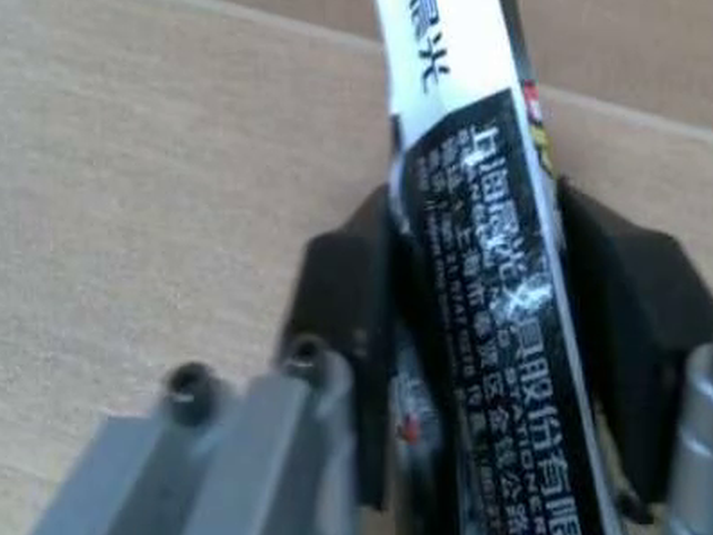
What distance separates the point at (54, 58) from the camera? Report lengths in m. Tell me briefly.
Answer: The estimated depth of the point at (54, 58) from the camera is 0.143m.
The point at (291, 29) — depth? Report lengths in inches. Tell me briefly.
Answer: From where the picture was taken, the point at (291, 29) is about 5.4in away.
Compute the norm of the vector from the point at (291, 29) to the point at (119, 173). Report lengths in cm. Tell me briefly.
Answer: The distance of the point at (291, 29) from the point at (119, 173) is about 4.6cm.
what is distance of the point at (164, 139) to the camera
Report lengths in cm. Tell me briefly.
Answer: The distance from the camera to the point at (164, 139) is 13.5cm.
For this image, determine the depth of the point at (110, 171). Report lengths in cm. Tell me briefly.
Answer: The distance between the lens and the point at (110, 171) is 13.5cm.
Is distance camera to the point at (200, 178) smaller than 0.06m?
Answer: no
